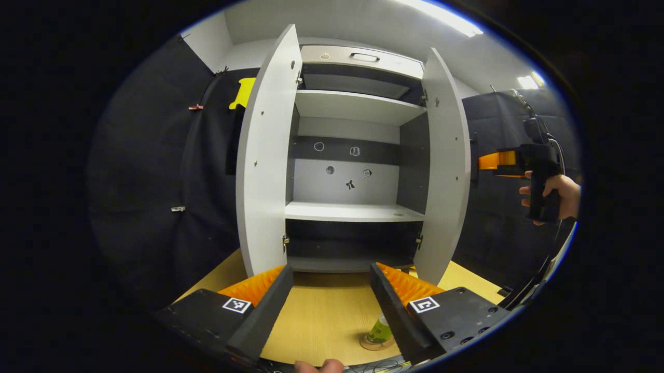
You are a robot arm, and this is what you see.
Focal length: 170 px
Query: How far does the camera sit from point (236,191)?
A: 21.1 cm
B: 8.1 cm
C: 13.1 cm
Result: A: 21.1 cm
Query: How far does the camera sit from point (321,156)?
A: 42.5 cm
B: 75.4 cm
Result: B: 75.4 cm
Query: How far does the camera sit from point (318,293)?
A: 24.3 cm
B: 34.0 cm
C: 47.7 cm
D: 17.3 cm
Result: C: 47.7 cm
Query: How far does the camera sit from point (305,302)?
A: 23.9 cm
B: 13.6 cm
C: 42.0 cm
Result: C: 42.0 cm
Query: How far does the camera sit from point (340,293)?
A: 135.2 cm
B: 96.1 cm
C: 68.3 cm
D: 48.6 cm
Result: D: 48.6 cm
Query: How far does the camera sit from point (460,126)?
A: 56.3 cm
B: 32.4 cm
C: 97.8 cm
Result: B: 32.4 cm
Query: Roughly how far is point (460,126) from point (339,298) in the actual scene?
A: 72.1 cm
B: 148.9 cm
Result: A: 72.1 cm
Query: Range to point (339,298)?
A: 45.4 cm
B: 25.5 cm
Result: A: 45.4 cm
